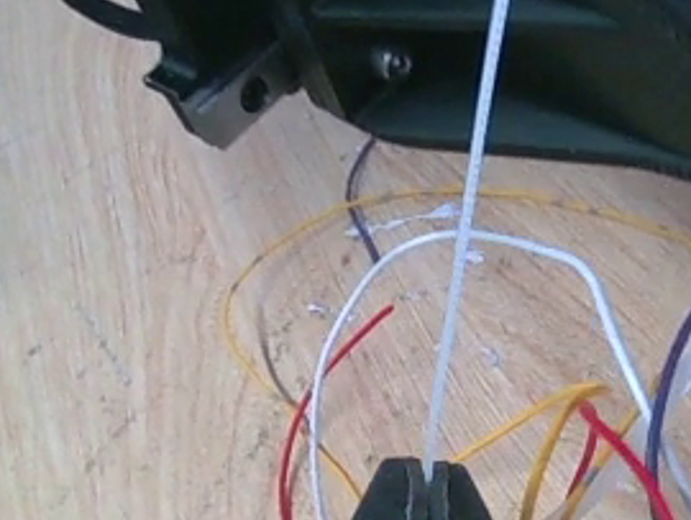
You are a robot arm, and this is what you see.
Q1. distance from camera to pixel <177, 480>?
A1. ~285 mm

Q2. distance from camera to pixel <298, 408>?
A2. ~284 mm

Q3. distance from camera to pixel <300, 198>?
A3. ~351 mm

